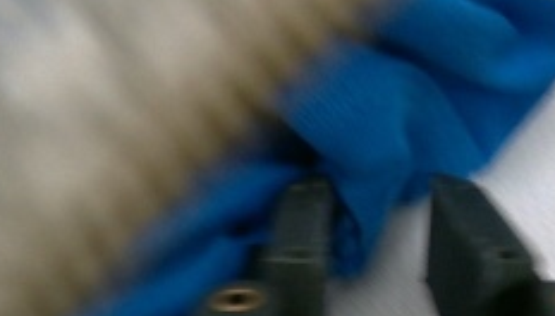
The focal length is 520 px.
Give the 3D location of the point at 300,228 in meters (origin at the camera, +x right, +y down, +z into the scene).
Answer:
(0.004, 0.011, 0.082)

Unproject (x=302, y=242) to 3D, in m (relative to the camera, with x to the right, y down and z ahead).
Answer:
(0.004, 0.013, 0.077)

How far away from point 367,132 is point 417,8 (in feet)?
0.086

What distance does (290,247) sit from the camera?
0.076 m

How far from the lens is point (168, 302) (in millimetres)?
95

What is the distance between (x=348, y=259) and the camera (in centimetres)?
10.4

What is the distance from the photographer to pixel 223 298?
70mm

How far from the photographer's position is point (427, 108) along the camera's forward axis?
10.3 centimetres

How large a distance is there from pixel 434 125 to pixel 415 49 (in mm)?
16

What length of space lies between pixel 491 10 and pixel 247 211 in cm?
6.4

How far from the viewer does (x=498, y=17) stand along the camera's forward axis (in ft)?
0.339

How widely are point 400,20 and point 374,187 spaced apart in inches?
1.29

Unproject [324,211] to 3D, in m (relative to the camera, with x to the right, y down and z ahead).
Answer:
(0.008, 0.009, 0.088)

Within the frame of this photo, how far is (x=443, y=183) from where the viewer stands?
0.095 m

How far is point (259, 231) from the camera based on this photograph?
0.099m

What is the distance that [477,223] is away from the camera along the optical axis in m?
0.079
